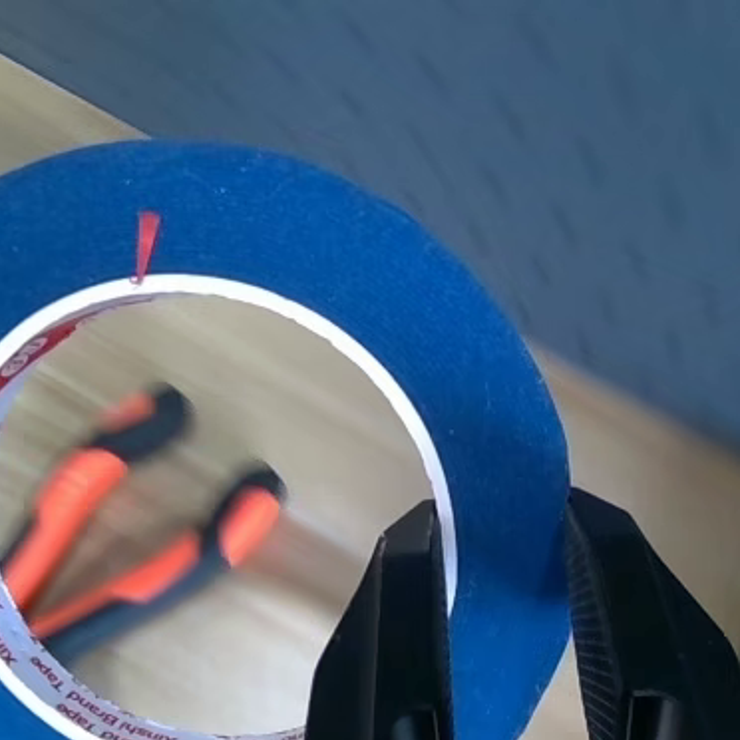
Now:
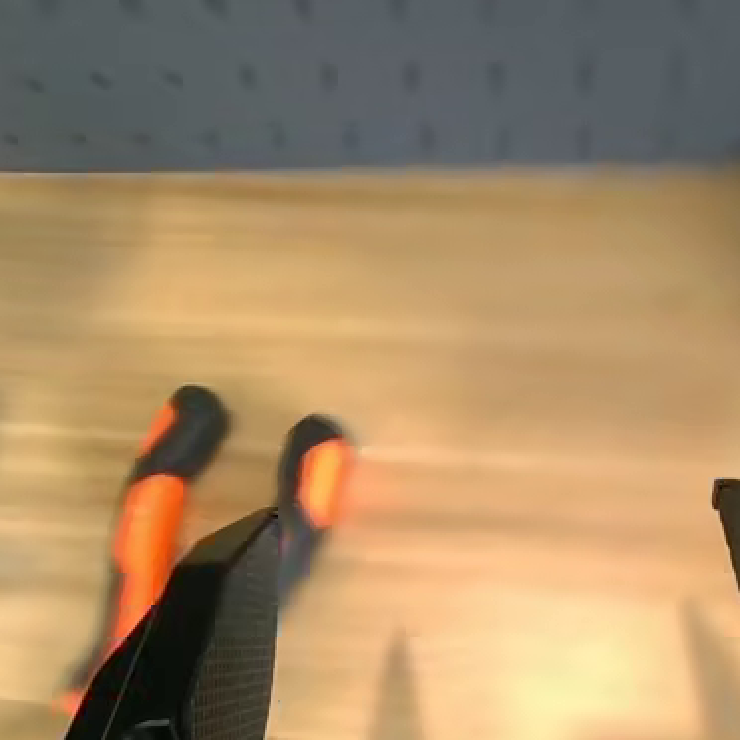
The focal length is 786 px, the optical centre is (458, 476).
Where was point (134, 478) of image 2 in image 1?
[84, 443]
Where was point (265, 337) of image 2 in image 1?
[250, 371]
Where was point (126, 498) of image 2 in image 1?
[69, 457]
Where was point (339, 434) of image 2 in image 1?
[278, 487]
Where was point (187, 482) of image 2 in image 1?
[129, 468]
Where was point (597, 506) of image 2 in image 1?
hidden
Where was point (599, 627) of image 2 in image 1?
hidden
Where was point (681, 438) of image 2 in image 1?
hidden
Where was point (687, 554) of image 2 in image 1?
hidden
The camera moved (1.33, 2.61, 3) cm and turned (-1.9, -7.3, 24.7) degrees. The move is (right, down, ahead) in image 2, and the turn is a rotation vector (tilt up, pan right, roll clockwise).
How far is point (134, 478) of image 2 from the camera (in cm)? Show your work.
Same point in image 1: (84, 443)
Lens distortion: small
With the camera's turn undone = (84, 443) rotated by (1.9, 7.3, -24.7) degrees = (212, 551)
Disparity in x = 212 - 134 = 78 px
Pixels from centre = 212 - 458 = -246 px
Depth = (focal length · move right - pixels from centre · move ahead) / disparity = (786 · 1.33 - (-246) · 3) / 78 = (1045.38 - (-738)) / 78 = 1783.38 / 78 = 22.9 cm
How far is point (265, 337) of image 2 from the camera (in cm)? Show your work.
Same point in image 1: (250, 371)
Lens distortion: small
With the camera's turn undone = (250, 371) rotated by (1.9, 7.3, -24.7) degrees = (321, 422)
Disparity in y = 422 - 337 = 85 px
Pixels from centre = 422 - 476 = -54 px
Depth = (focal length · move down - pixels from centre · move ahead) / disparity = (786 · 2.61 - (-54) · 3) / 85 = (2051.46 - (-162)) / 85 = 2213.46 / 85 = 26.0 cm
